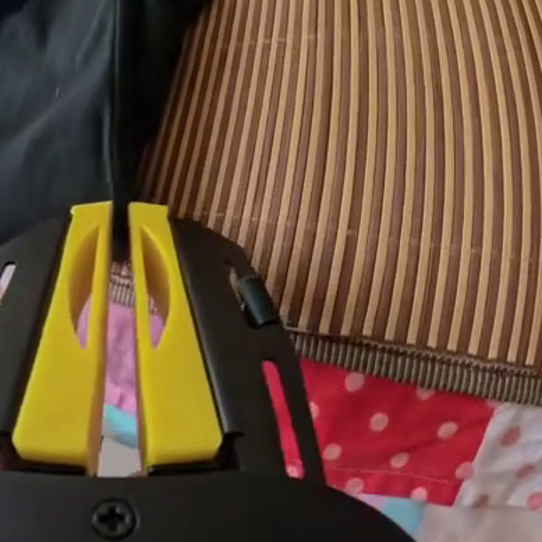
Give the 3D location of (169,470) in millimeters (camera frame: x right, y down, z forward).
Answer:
(-15, 34, 61)

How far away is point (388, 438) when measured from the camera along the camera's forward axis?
6.90 inches

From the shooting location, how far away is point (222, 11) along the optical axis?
0.218 metres

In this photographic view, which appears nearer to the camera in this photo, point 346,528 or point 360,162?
point 346,528

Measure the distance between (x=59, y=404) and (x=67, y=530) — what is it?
0.081ft

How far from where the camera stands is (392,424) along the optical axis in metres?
0.174

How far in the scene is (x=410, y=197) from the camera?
0.582 feet

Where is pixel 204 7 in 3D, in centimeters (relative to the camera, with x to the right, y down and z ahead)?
(-3.2, -17.2, 22.0)

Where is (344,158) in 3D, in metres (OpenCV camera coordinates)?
(0.037, -0.052, 0.187)

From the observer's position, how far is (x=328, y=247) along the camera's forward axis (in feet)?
0.599

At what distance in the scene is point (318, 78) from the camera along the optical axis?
0.194 metres

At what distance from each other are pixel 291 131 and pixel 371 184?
1.89 inches

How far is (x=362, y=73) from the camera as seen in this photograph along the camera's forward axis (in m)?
0.190

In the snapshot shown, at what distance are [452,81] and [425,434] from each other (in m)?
0.160

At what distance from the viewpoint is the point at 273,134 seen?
0.198m

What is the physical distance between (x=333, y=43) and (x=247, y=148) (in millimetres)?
77

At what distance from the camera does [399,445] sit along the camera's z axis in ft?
0.572

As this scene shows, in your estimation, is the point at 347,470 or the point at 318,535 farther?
the point at 347,470

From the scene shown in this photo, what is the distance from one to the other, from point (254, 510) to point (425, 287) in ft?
0.457

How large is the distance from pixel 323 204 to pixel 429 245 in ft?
0.170

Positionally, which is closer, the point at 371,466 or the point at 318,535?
the point at 318,535
